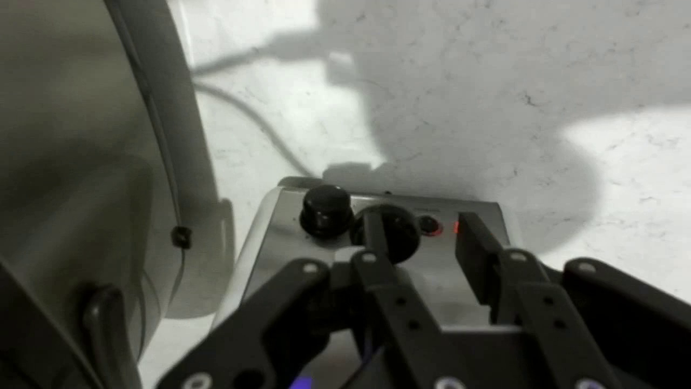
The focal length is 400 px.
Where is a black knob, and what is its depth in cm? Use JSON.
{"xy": [326, 210], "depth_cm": 20.4}
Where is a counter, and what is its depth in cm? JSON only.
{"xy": [459, 114], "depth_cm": 22.1}
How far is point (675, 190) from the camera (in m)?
0.242
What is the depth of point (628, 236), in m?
0.272
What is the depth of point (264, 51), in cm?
20.7
